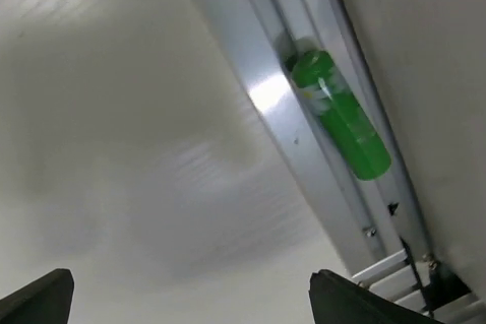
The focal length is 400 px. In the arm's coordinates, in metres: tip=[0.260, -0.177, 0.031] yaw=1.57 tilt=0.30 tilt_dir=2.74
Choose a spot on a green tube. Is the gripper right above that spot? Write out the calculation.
Green tube: at (319, 81)
Spot straight below the gripper: (178, 207)
Gap right in the image ~ 0.068 m
Gap up in the image ~ 0.053 m
Image right, in the arm's axes = (cos(yaw), sin(yaw)) = (cos(1.57), sin(1.57)) = (0.001, 1.000)
Image up, in the arm's axes = (-sin(yaw), cos(yaw)) = (-1.000, 0.001)
Move = gap right * image right + gap up * image up = 0.068 * (0.001, 1.000) + 0.053 * (-1.000, 0.001) = (-0.053, 0.068) m
Goal = tip + move = (0.260, -0.177) + (-0.053, 0.068) = (0.207, -0.109) m
Length of the move = sqrt((-0.053)**2 + 0.068**2) = 0.086 m
Lined up (within 0.02 m)? 0.086 >= 0.02, so no
